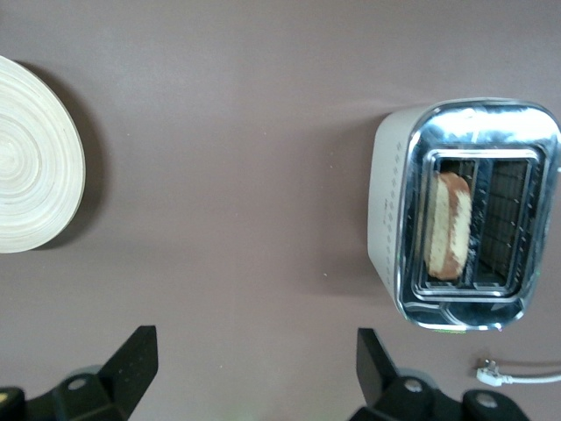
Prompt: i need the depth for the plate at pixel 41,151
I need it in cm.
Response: 51.6

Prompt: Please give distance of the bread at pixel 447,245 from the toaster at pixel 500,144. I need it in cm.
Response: 11.1

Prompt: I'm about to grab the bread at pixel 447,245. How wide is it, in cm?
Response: 4.2

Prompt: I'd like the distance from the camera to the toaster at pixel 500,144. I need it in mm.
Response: 328

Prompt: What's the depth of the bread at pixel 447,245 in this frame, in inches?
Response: 13.9

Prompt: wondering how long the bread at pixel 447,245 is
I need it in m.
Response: 0.115

